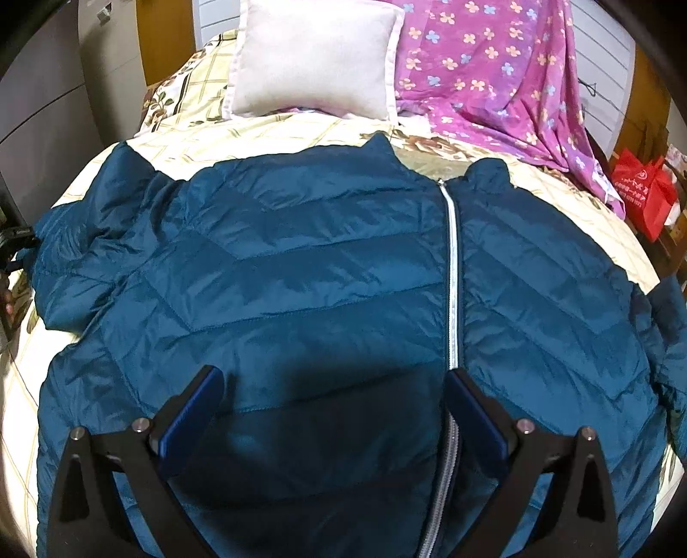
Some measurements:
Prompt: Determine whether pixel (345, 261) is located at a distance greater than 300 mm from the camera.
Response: No.

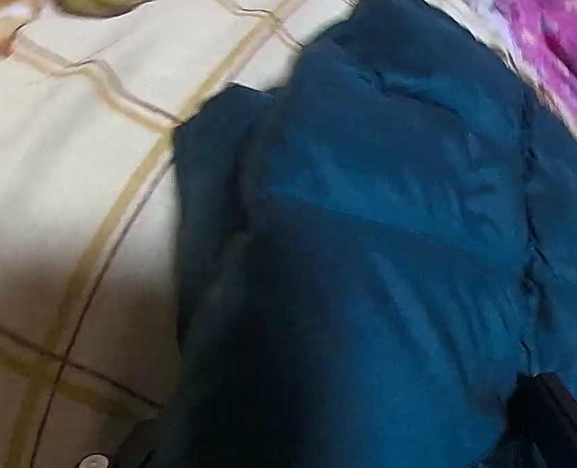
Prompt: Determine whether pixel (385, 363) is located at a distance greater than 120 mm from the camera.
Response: No.

